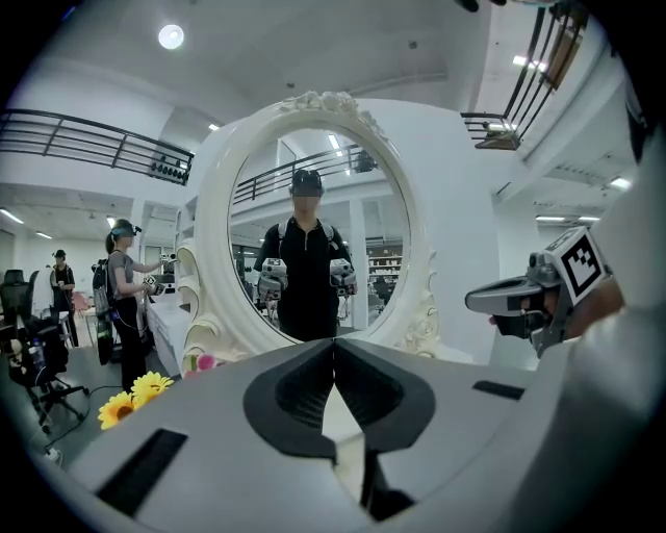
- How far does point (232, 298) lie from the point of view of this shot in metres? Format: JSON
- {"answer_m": 0.230}
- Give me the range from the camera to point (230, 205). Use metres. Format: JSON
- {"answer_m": 0.257}
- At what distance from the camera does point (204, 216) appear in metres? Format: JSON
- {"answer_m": 0.212}
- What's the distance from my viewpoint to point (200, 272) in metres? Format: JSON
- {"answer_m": 0.208}
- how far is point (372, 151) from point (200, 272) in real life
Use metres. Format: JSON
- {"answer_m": 0.519}
